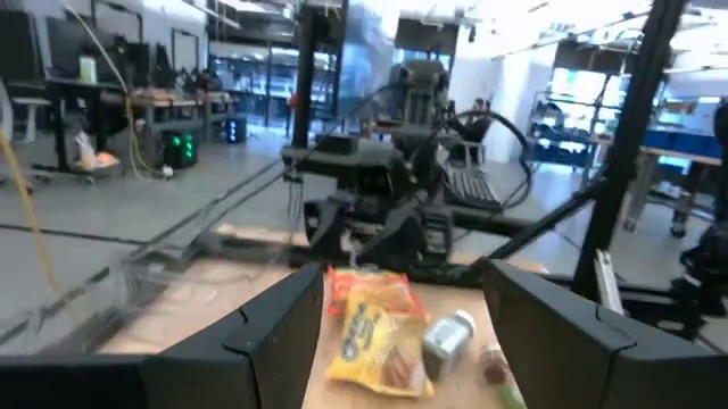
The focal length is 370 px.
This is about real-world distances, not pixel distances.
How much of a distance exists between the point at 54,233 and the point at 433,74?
3030 mm

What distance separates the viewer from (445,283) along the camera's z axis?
0.69 metres

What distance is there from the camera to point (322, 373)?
0.43m

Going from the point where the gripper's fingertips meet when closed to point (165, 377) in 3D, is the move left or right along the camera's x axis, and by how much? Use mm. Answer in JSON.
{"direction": "left", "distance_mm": 31}

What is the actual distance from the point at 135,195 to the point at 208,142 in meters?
2.40

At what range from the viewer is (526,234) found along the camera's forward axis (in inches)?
26.18

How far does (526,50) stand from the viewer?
5102mm

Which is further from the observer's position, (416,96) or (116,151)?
(116,151)

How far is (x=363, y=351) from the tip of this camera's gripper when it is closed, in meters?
0.35

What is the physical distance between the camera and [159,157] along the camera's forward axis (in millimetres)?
4442

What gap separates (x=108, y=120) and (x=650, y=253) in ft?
18.43

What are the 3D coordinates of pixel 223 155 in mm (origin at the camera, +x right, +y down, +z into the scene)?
(-2049, -762, 5253)

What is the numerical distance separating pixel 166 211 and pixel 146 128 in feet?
5.33

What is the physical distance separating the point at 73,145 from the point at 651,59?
185.34 inches

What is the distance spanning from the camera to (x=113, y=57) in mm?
3846

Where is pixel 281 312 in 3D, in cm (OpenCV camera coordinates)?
(-1.7, 2.1, 7.3)

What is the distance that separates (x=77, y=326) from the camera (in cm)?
41.7

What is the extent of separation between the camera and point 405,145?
0.45 m

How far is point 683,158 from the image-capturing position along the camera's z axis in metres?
3.53

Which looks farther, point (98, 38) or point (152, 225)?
point (98, 38)

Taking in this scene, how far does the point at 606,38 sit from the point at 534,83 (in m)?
1.03

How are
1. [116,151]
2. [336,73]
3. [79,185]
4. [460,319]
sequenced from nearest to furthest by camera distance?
[460,319], [336,73], [79,185], [116,151]

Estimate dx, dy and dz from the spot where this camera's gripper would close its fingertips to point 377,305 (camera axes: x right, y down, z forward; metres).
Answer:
(0.004, 0.114, 0.397)

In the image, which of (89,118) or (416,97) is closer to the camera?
(416,97)

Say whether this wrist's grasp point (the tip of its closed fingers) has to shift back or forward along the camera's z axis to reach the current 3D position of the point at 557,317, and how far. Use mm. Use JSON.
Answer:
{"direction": "back", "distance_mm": 39}

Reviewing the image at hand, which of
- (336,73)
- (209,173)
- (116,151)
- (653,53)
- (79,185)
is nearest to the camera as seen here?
(653,53)

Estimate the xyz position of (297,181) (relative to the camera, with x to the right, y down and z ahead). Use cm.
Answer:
(-22.5, -8.8, 119.6)
